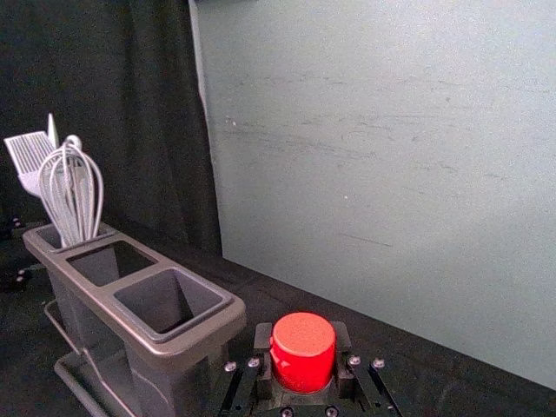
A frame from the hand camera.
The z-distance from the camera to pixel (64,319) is 326 mm.
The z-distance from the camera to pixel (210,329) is 184 mm.
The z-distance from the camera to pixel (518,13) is 481 mm.
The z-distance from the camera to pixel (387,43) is 597 mm.
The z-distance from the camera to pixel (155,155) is 896 mm.
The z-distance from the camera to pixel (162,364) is 169 mm.
